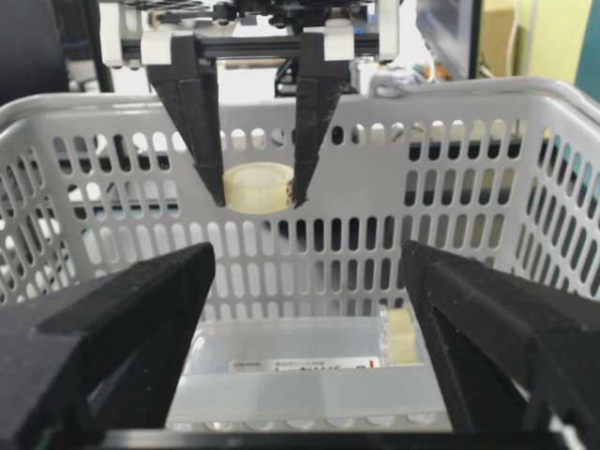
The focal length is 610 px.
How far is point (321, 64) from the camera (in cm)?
26.1
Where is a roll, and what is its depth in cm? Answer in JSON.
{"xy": [262, 186], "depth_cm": 28.7}
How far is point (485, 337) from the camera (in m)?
0.11
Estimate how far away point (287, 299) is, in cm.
44.4
